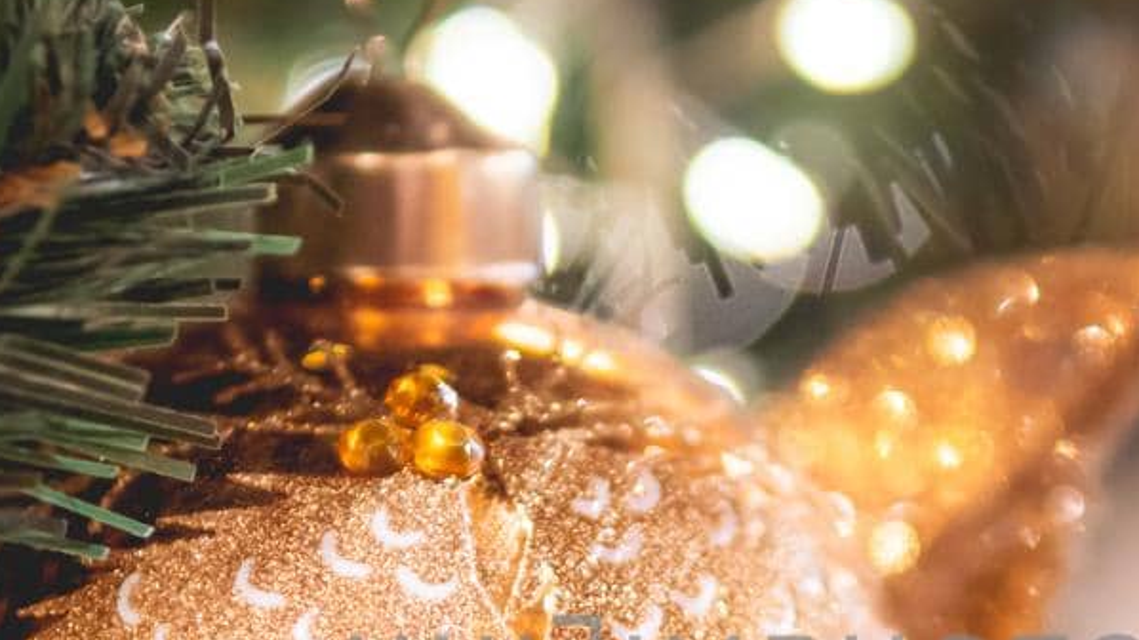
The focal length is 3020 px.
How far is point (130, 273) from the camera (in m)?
0.199
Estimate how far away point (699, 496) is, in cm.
22.7
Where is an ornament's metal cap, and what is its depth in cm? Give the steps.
Location: (410, 200)
Edges: (313, 166), (545, 246)
Size in the image = √((545 - 313)² + (246 - 166)²) = 245 px
Real size ≈ 1.9 cm
Depth = focal length × real size / size in the image = 3020 × 1.9 / 245 = 23.4 cm
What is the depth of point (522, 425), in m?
0.224
